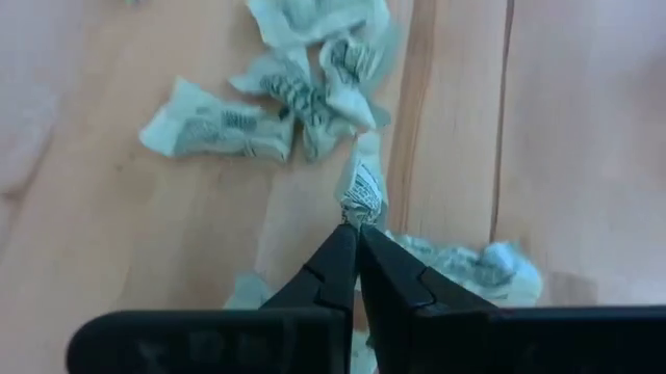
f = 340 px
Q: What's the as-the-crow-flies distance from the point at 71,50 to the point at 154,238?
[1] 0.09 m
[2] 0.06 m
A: 1
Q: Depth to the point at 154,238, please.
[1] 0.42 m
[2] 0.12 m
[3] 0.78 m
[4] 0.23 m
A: 2
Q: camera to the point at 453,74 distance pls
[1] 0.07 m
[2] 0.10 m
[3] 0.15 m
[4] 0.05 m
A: 3
